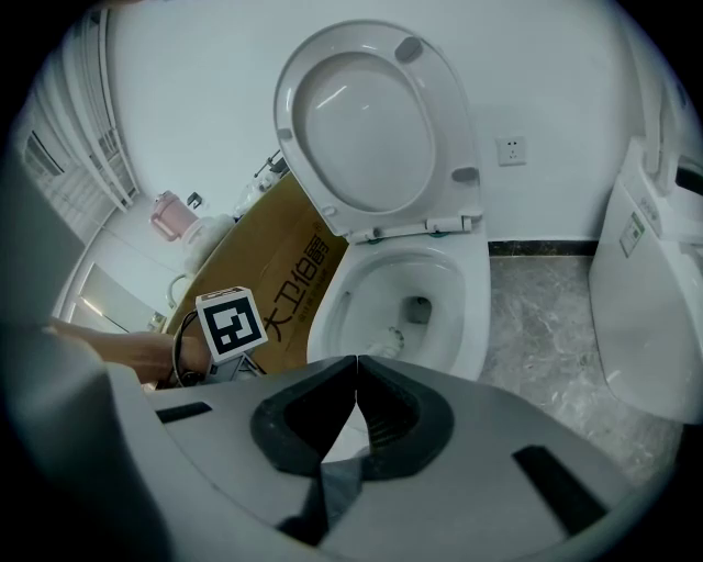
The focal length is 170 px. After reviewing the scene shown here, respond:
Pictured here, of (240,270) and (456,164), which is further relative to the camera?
(240,270)

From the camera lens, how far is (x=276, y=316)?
41.9 cm

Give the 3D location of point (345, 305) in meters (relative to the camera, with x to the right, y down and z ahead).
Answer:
(-0.022, 0.077, 0.432)

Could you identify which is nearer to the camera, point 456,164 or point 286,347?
point 456,164

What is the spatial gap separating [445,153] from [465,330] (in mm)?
267

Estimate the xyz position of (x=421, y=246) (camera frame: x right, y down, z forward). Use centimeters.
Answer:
(15.0, -6.7, 35.0)

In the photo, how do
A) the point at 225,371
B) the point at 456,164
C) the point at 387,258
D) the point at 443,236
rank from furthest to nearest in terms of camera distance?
1. the point at 387,258
2. the point at 443,236
3. the point at 456,164
4. the point at 225,371

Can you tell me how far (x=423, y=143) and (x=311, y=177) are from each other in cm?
23.7

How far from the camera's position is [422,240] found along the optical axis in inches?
13.89

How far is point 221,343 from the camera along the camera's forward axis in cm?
13.7

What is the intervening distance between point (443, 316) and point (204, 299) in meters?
0.445

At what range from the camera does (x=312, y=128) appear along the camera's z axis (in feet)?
0.828

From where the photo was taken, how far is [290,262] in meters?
0.456

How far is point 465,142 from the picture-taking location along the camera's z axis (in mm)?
167

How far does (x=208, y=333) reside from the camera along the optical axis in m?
0.131

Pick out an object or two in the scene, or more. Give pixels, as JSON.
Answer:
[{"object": "socket", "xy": [512, 148]}]

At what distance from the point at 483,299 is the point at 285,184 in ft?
1.777

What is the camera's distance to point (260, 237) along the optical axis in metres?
0.382
